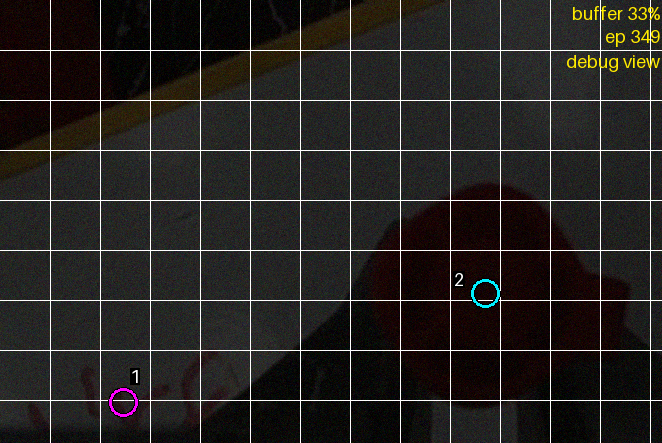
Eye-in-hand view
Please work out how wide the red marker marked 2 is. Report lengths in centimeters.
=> 1.6
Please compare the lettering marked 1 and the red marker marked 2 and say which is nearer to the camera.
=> red marker
